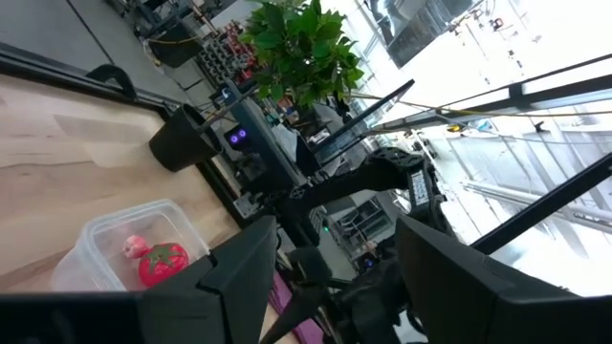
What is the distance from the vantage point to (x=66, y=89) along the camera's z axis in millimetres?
474

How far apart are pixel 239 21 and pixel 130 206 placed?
3.913 metres

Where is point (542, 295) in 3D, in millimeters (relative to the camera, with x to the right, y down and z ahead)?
(43, 22, 56)

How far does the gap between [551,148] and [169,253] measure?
3918mm

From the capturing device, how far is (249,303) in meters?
0.073

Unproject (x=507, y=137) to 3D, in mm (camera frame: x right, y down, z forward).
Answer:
(2349, -450, 3631)

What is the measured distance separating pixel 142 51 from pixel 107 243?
3.694 m

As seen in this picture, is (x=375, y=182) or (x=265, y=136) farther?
(x=265, y=136)

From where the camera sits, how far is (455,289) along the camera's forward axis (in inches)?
2.71

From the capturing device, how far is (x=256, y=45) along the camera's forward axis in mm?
633

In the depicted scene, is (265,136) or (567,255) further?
(567,255)

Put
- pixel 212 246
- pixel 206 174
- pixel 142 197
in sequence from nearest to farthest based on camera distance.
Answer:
pixel 142 197 → pixel 212 246 → pixel 206 174

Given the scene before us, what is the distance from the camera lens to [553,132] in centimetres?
312.1

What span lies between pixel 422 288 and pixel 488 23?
3786 millimetres

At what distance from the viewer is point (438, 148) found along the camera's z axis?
4633 millimetres

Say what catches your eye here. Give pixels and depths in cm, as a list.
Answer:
- red tomato-like ball (161, 265): 36.2 cm

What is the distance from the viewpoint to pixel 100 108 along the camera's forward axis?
1.748 ft

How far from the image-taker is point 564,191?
807 millimetres
